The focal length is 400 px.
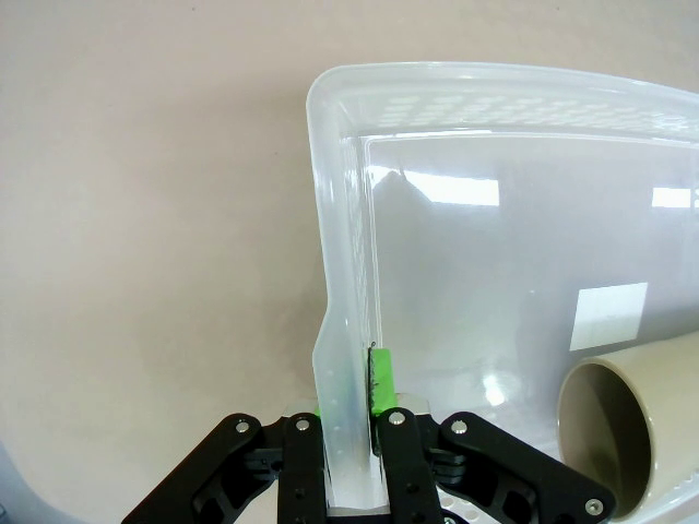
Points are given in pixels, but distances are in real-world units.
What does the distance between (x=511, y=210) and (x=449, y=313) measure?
61 millimetres

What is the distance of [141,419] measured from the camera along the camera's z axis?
0.241m

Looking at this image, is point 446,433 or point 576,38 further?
point 576,38

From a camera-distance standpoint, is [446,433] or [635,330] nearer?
[446,433]

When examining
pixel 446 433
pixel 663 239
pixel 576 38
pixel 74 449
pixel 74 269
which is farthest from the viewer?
pixel 74 449

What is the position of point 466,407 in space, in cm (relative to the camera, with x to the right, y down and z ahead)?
(6.8, 8.1, 21.1)

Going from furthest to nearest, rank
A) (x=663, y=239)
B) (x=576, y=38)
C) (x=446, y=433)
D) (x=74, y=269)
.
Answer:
1. (x=74, y=269)
2. (x=663, y=239)
3. (x=576, y=38)
4. (x=446, y=433)

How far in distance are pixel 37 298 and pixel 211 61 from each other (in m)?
0.204

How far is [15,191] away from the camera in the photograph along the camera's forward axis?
0.196 meters

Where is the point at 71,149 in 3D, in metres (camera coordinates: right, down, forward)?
(-0.163, -0.070, 0.185)

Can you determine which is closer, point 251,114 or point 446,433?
point 446,433

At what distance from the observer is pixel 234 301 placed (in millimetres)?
205

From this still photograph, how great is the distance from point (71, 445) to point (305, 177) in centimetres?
31.5

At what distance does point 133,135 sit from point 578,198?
0.232m

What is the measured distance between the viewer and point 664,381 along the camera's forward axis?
132mm

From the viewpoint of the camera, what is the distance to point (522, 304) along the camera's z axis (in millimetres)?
193

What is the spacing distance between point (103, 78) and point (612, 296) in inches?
12.17

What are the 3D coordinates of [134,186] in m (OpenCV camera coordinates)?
(-0.116, -0.044, 0.189)

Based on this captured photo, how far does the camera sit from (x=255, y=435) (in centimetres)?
9.8

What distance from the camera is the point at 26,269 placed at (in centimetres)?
21.3

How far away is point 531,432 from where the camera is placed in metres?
0.214

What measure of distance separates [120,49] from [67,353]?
0.207 m

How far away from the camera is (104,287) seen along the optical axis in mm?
210
